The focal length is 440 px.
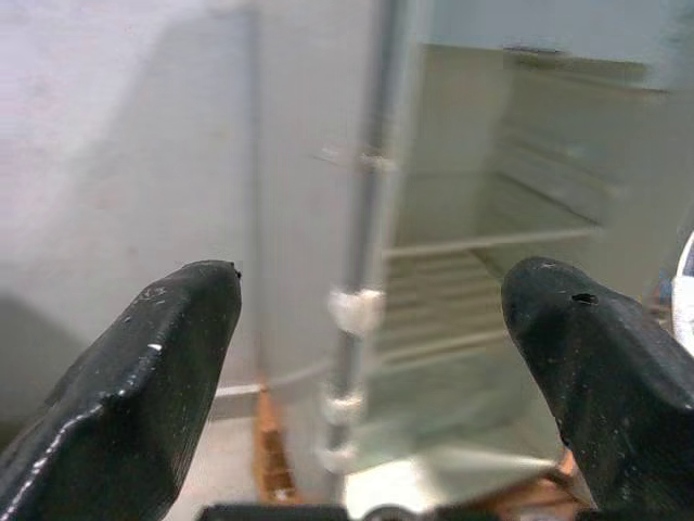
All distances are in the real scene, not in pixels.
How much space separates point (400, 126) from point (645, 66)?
342 mm

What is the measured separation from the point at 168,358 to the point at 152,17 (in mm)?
692

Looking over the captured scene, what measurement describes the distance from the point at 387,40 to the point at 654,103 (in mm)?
407

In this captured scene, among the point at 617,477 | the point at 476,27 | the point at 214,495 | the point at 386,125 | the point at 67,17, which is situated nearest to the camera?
the point at 617,477

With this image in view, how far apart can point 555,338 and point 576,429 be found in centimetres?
1.6

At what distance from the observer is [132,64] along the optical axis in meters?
0.63

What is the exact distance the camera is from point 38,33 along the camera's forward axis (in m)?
0.59

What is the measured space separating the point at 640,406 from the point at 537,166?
681mm

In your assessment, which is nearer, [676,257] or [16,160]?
[676,257]

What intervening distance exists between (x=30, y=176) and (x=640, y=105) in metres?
0.85

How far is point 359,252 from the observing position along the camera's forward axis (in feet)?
1.17

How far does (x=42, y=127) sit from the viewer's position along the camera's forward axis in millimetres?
642

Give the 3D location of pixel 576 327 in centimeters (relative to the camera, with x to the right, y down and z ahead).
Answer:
(3.9, 1.1, 7.6)

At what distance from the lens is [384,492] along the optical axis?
654 mm

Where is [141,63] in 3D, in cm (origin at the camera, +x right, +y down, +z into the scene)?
(-30.1, -28.6, 63.1)

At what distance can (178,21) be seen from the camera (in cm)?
61.5

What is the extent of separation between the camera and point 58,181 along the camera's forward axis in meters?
0.68

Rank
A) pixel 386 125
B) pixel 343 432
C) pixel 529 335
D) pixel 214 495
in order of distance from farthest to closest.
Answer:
pixel 214 495 > pixel 343 432 > pixel 386 125 > pixel 529 335

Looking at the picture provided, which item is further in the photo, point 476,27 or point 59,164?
point 59,164

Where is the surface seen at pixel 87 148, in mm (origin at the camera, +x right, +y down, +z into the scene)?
(-402, -175, 671)

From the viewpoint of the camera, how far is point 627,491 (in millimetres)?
66

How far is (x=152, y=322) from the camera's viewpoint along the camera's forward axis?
0.221 ft

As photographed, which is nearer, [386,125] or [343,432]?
[386,125]
